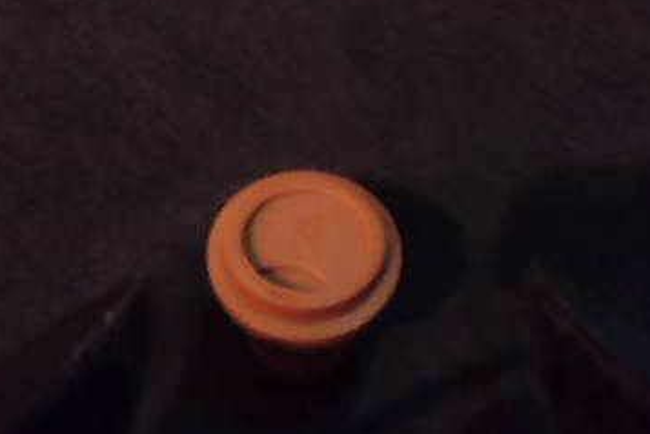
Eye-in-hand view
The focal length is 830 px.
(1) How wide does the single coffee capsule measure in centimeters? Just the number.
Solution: 2.9
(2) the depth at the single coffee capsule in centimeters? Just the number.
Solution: 12.0
